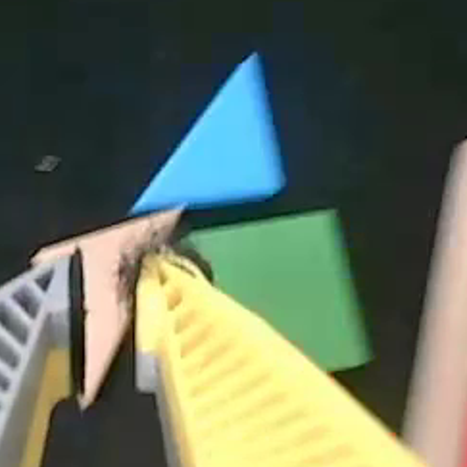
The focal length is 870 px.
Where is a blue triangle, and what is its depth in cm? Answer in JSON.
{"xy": [218, 150], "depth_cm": 20.0}
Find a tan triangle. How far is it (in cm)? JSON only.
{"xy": [100, 314], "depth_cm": 18.9}
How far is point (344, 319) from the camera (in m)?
0.19
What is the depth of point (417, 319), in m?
0.20
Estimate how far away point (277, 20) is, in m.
0.22
